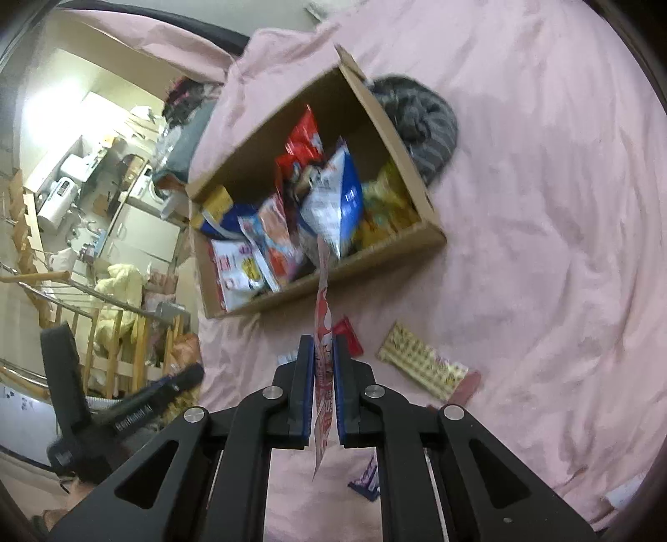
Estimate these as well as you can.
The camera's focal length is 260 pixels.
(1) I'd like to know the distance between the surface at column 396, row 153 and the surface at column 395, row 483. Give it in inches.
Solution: The distance is about 7.2 inches.
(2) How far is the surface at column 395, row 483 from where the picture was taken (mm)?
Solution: Around 40 millimeters.
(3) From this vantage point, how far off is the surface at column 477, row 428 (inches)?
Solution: The depth is 2.0 inches.
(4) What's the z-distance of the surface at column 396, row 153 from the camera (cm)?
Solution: The camera is 16.2 centimeters from the surface at column 396, row 153.
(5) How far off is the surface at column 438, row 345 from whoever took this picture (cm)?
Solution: Somewhere near 19.4 centimeters.
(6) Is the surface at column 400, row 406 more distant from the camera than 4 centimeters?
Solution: yes
